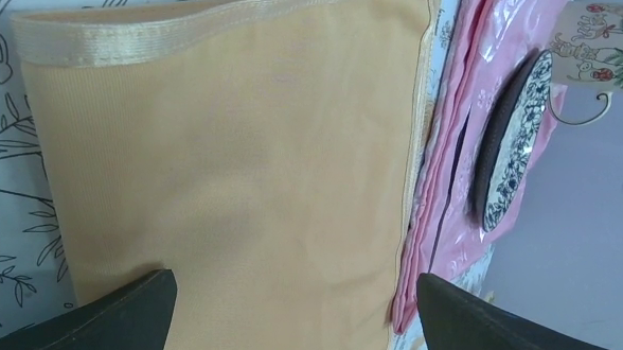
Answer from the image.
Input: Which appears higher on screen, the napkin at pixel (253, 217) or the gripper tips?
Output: The napkin at pixel (253, 217).
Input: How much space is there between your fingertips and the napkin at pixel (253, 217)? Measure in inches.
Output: 1.7 in.
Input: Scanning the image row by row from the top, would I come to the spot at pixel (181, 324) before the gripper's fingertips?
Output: No.
